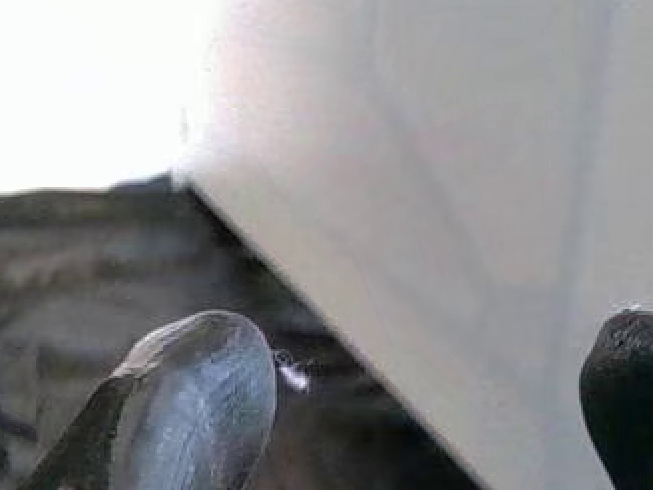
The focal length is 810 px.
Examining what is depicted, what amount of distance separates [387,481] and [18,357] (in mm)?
189

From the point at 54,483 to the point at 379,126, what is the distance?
0.243 metres

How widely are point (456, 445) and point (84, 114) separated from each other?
415 mm

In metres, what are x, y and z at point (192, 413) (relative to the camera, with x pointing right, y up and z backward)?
(-0.013, -0.016, -0.078)

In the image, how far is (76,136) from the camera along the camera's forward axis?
0.596 m

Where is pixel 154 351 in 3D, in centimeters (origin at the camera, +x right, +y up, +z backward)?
(-1.8, -1.2, -8.7)

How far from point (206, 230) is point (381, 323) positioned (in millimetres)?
220

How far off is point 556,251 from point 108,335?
9.85 inches

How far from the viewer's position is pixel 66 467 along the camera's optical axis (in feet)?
0.220

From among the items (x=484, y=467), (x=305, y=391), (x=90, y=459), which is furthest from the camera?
(x=305, y=391)

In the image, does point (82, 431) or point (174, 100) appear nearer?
point (82, 431)

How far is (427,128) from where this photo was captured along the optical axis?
26.5cm

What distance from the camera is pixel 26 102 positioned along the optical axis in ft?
1.899

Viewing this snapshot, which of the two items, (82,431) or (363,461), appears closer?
(82,431)

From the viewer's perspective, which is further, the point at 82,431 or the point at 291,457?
the point at 291,457

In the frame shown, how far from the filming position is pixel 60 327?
1.320 feet

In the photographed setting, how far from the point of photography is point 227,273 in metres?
0.457

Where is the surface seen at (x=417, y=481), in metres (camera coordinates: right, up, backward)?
(0.034, -0.087, -0.288)

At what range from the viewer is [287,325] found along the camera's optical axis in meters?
0.401

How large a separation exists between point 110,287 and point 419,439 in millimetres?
208

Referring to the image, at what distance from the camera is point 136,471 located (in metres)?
0.066

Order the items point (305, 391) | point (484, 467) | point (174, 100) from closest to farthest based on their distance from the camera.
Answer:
point (484, 467) → point (305, 391) → point (174, 100)

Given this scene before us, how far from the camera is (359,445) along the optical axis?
1.021 feet
